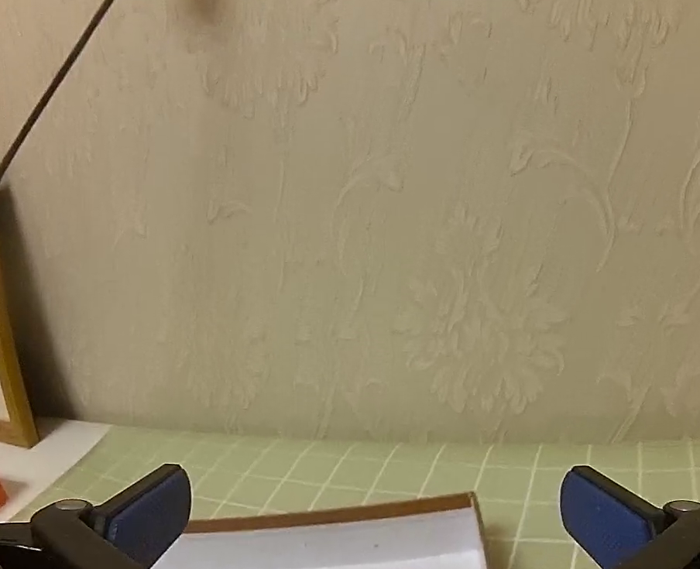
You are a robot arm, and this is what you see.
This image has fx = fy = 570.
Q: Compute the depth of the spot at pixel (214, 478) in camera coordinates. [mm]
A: 454mm or so.
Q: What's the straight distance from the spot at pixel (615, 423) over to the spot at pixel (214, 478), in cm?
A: roughly 32.7cm
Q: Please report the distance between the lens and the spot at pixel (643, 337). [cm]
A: Roughly 37.9cm.
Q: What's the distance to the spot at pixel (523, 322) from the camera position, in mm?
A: I'd say 416mm.
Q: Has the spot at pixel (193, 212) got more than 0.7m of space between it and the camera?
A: No
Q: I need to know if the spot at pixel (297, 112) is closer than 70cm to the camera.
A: Yes
